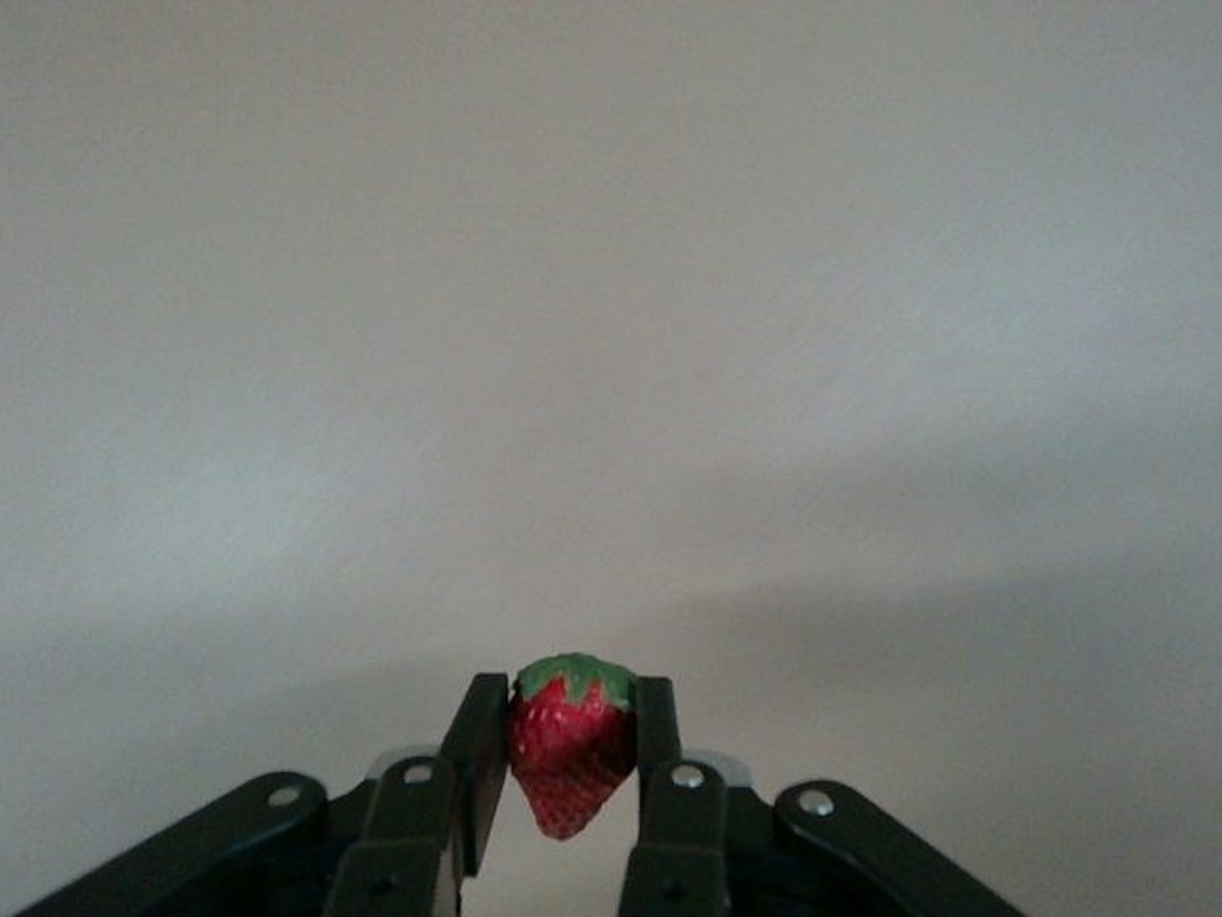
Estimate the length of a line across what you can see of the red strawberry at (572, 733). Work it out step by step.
Physical size ≈ 3.7 cm
Opposite edges: (572, 654), (572, 835)
Apparent size = 835 - 654 = 181 px
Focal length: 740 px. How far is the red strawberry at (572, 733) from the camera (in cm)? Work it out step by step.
Depth = focal length · physical size / apparent size = 740 · 3.7 / 181 = 15.1 cm
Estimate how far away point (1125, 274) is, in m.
0.288
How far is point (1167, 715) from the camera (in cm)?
28.2
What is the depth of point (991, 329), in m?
0.286
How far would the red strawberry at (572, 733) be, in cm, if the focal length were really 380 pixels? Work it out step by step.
Depth = focal length · physical size / apparent size = 380 · 3.7 / 181 = 7.8 cm
